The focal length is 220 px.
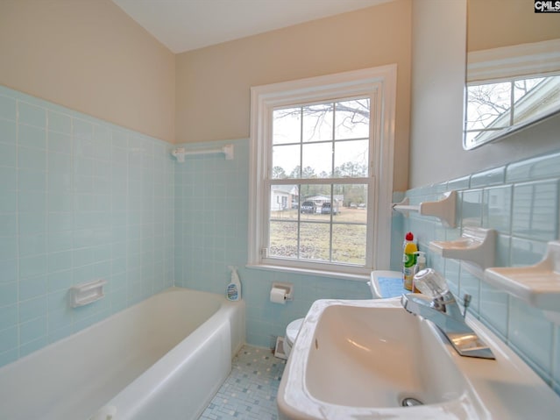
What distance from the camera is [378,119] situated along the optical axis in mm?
1520

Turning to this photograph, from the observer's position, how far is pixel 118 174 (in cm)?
152

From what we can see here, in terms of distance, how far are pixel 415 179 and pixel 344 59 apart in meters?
0.96

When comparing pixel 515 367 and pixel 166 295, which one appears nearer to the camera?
pixel 515 367

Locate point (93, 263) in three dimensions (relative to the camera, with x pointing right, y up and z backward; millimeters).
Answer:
(-1166, -334, -1375)

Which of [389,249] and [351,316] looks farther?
[389,249]

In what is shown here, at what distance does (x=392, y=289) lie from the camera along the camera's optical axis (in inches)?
42.5

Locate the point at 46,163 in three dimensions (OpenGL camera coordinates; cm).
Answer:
(-122, 24, -115)

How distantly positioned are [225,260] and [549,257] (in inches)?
69.1

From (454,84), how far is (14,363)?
2.25 meters

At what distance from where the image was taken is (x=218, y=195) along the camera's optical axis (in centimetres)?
185

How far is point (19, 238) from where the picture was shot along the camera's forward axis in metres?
1.06

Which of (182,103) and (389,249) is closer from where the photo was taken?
(389,249)

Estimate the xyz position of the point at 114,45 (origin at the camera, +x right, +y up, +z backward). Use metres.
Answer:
(-1.12, 1.11, -1.49)

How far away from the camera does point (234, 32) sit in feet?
5.56

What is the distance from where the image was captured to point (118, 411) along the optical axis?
2.65 ft

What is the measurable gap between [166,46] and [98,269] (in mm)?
1833

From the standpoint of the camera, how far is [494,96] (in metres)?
0.59

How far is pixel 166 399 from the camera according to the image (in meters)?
0.97

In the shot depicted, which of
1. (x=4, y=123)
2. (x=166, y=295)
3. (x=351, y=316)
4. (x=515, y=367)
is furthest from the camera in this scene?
(x=166, y=295)

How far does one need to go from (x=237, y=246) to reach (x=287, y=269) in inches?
17.8

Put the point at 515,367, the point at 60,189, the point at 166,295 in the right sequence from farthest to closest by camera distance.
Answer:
1. the point at 166,295
2. the point at 60,189
3. the point at 515,367

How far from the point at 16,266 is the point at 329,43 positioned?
221cm
